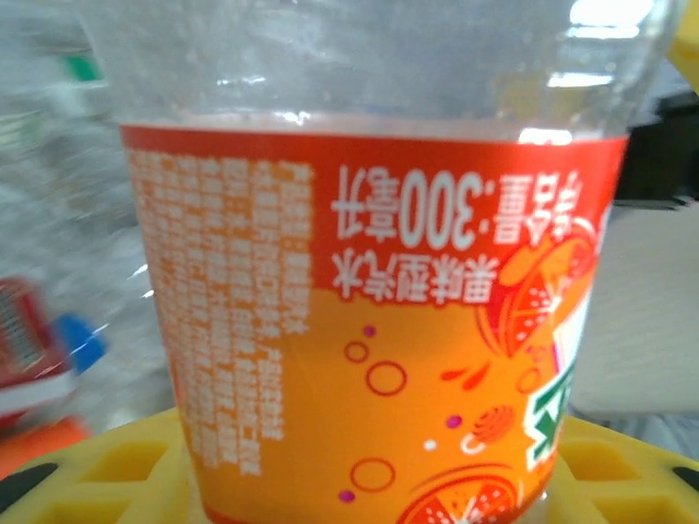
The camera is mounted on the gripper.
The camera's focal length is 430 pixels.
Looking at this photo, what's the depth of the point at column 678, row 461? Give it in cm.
6.4 cm
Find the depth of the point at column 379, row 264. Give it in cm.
4.7 cm
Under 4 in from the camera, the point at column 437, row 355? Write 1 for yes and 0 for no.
1
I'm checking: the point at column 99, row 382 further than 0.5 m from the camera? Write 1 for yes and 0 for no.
0
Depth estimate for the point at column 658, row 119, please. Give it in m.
0.217 m
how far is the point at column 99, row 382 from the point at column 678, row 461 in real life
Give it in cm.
27.7 cm
